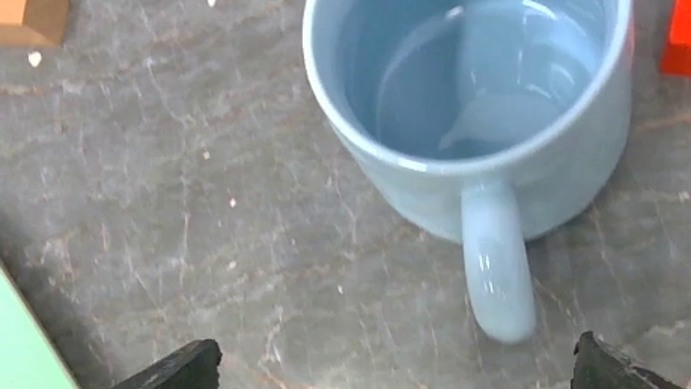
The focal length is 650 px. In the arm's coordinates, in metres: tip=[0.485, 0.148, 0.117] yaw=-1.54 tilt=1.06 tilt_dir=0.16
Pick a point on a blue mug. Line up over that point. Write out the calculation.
Blue mug: pixel (468, 36)
Spot straight below the gripper: (460, 366)
Error right in the image ≈ 0.007 m
Error up in the image ≈ 0.129 m
Image right, in the arm's axes = (cos(yaw), sin(yaw)) = (cos(-1.54), sin(-1.54)) = (0.031, -1.000)
Image up, in the arm's axes = (-sin(yaw), cos(yaw)) = (1.000, 0.031)
Move = error right × image right + error up × image up = 0.007 × (0.031, -1.000) + 0.129 × (1.000, 0.031) = (0.129, -0.003) m
Goal = tip + move = (0.485, 0.148) + (0.129, -0.003) = (0.614, 0.145) m
Distance to move = √(0.129² + (-0.003)²) = 0.129 m
Already lined up (within 0.02 m)? 0.129 ≥ 0.02, so no
